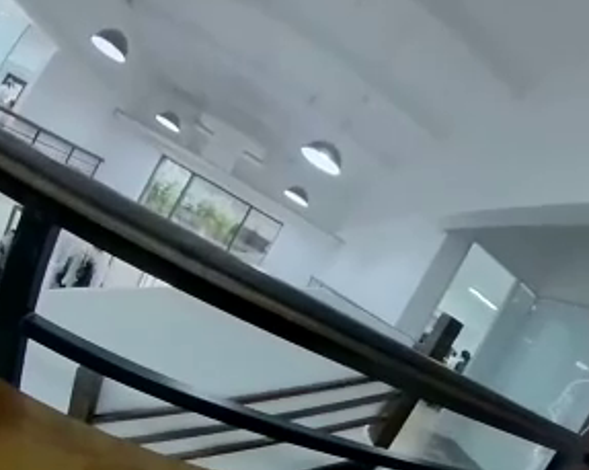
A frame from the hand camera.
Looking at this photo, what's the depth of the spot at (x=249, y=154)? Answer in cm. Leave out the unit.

628.8

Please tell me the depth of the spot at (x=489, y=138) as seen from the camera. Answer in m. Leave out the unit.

3.012

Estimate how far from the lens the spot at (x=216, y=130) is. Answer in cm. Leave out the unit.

619.1

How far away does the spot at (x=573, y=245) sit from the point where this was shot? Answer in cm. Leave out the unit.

293.5

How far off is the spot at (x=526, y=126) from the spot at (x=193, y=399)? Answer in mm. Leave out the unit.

3299

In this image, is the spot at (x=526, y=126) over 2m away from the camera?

Yes.

